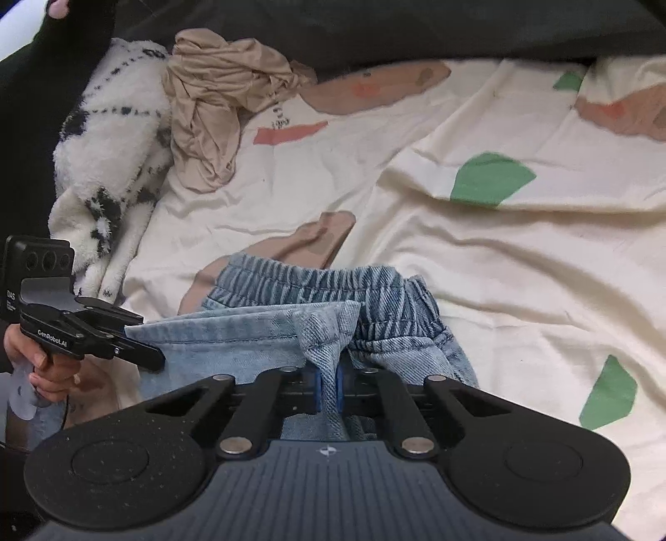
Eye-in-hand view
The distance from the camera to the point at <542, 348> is 166 millimeters.
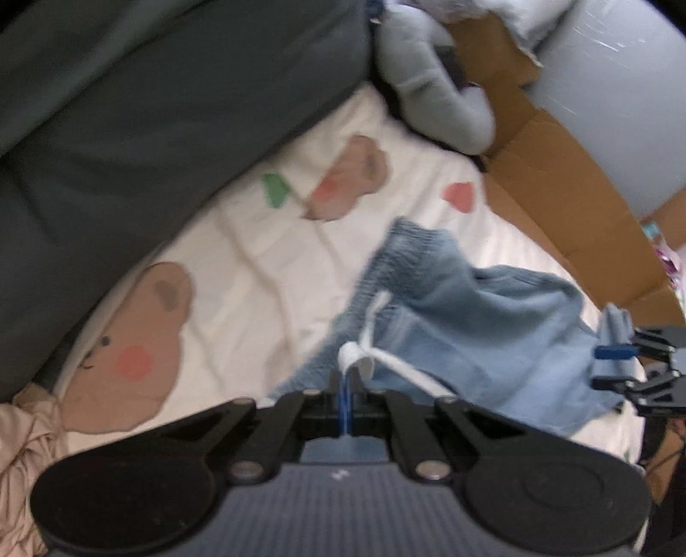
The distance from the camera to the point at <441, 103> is 375 millimeters.
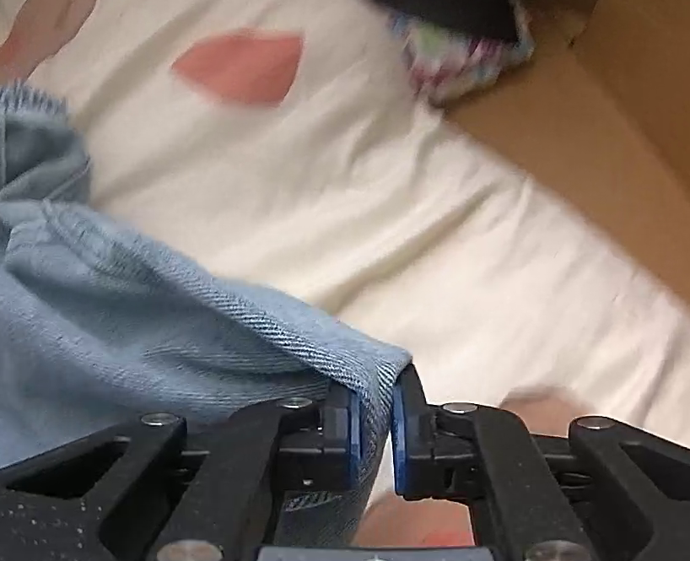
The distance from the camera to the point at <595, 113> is 455 millimeters.
